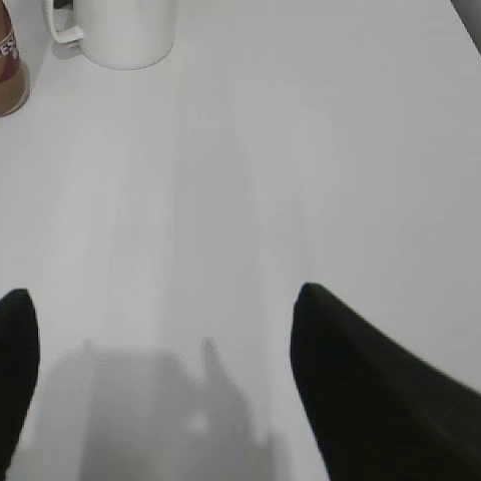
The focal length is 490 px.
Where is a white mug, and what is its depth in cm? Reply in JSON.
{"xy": [121, 34], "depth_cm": 39.7}
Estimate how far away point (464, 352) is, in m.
0.284
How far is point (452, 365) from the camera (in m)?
0.279
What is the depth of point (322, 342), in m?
0.101
